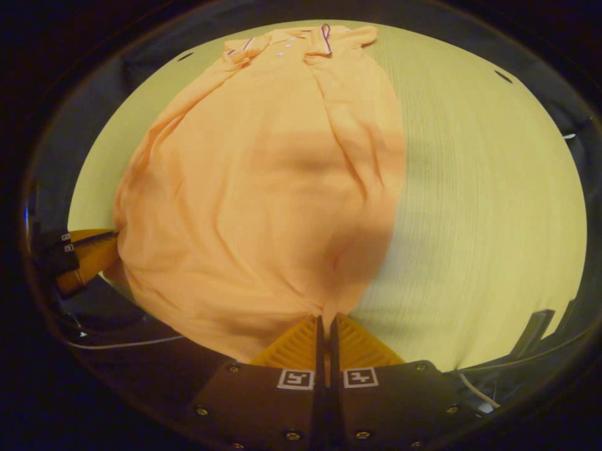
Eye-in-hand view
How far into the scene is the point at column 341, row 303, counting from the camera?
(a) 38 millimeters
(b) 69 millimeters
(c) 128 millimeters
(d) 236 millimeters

c

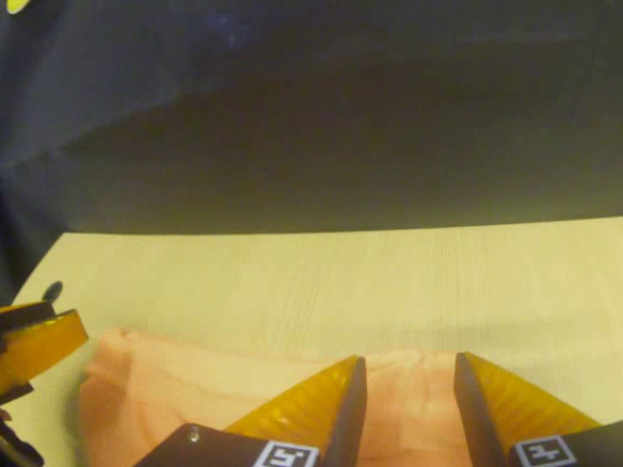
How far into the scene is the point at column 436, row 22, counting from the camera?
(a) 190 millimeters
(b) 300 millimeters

a

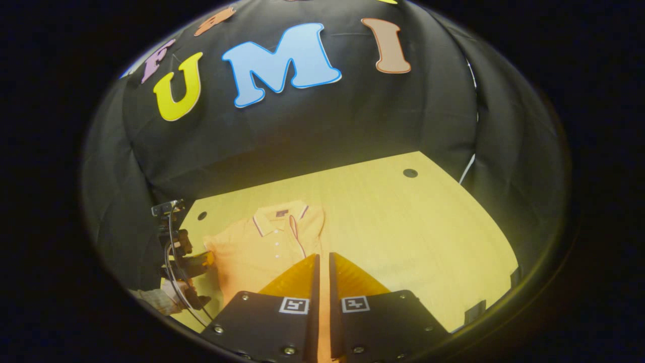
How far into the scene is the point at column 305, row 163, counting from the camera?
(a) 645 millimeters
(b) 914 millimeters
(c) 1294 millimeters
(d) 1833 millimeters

a

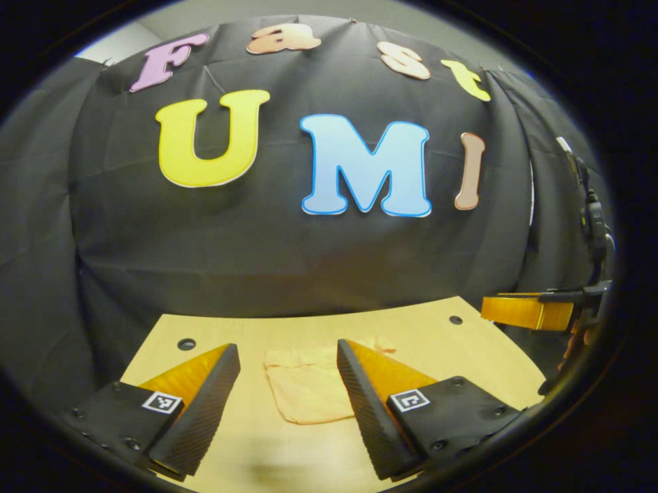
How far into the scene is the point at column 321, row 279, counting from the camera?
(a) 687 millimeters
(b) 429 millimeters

a

